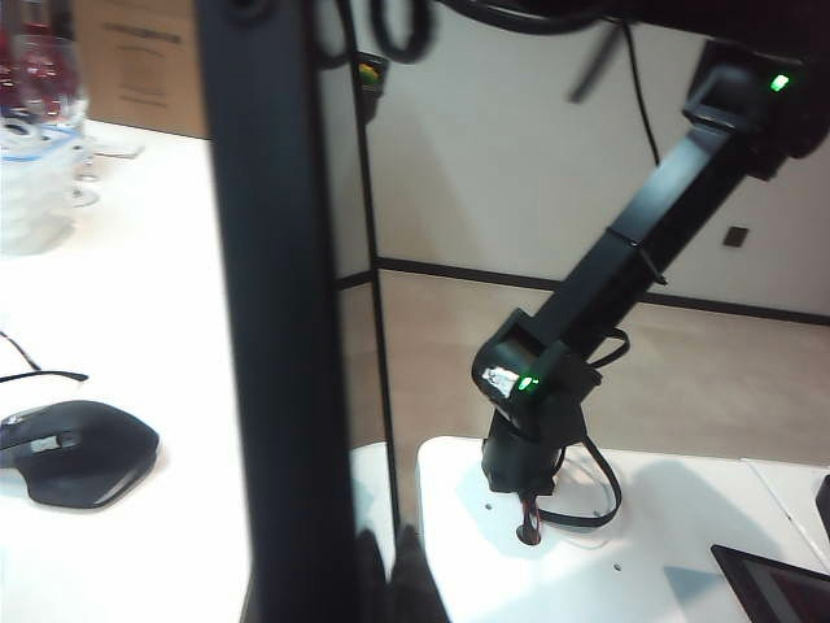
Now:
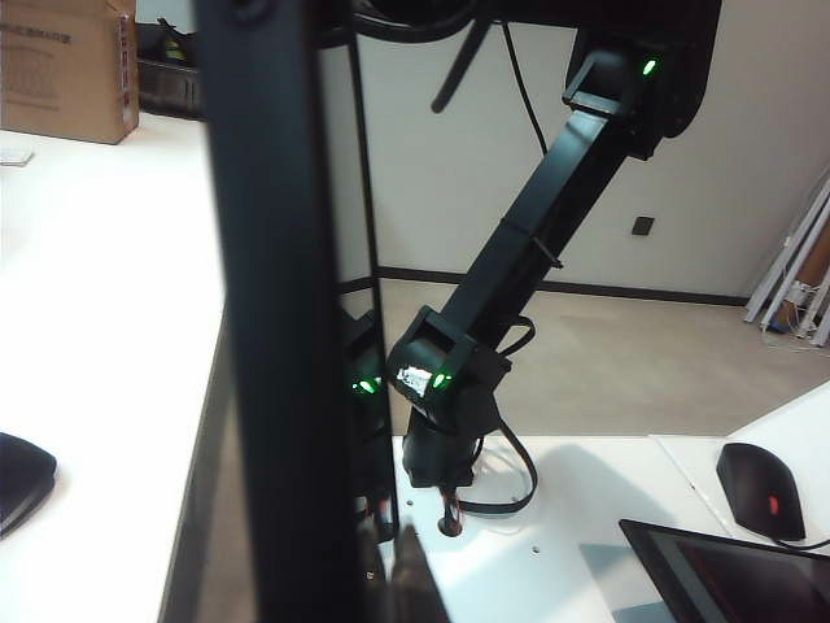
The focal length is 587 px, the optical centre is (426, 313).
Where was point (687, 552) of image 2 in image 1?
[783, 585]
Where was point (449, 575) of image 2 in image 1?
[526, 583]
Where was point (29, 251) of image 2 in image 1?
[138, 238]
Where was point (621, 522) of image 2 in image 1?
[714, 548]
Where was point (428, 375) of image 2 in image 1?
[515, 377]
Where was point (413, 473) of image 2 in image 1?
[492, 477]
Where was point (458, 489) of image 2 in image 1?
[538, 498]
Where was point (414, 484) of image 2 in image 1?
[493, 488]
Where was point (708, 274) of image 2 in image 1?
[806, 291]
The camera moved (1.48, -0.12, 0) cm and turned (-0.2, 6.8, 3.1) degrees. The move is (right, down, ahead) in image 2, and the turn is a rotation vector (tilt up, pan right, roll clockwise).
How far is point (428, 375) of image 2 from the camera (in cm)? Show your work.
In image 1: (515, 377)
Lens distortion: small
Without the rotation = (515, 377) rotated by (0.2, -6.8, -3.1) degrees = (448, 371)
Parallax in x = 448 − 428 = 20 px
Pixels from centre = 448 − 426 = 22 px
Depth = (focal length × move right − pixels from centre × move ahead) / parallax = (587 × 1.48 − 22 × 0) / 20 = (868.76 − 0) / 20 = 868.76 / 20 = 43.4 cm
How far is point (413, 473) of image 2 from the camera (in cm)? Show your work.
In image 1: (492, 477)
Lens distortion: small
Without the rotation = (492, 477) rotated by (0.2, -6.8, -3.1) degrees = (431, 472)
Parallax in x = 431 − 413 = 18 px
Pixels from centre = 431 − 426 = 5 px
Depth = (focal length × move right − pixels from centre × move ahead) / parallax = (587 × 1.48 − 5 × 0) / 18 = (868.76 − 0) / 18 = 868.76 / 18 = 48.3 cm
